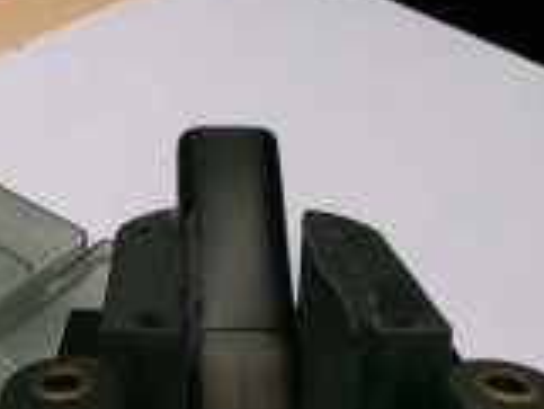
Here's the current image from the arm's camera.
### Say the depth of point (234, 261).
About 4.0 in

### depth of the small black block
About 4.1 in

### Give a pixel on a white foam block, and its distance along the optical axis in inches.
Not in view

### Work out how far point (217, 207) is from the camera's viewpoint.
About 4.3 in

